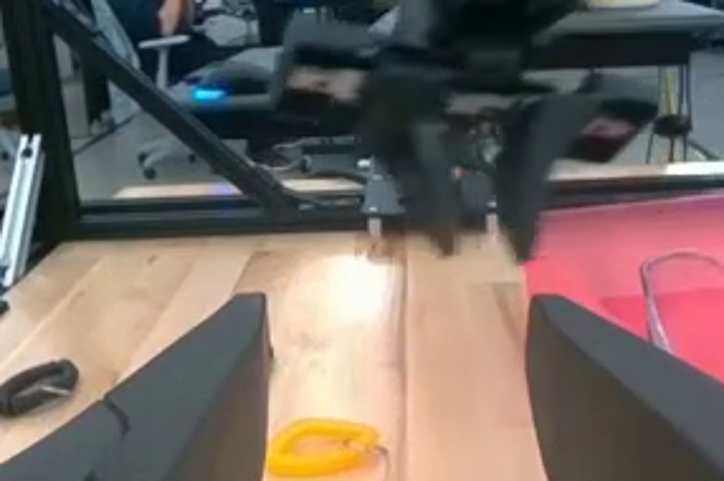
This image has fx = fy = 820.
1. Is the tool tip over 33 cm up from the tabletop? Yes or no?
No
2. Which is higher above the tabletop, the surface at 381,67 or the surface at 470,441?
The surface at 381,67
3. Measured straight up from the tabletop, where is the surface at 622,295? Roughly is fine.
0 cm
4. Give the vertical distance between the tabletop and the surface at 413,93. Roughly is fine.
19 cm
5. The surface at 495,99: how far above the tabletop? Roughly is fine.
18 cm
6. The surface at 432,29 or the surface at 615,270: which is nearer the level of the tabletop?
The surface at 615,270
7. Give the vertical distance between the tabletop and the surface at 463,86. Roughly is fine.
19 cm
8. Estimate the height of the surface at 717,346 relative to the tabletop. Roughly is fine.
5 cm
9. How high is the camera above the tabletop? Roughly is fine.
26 cm
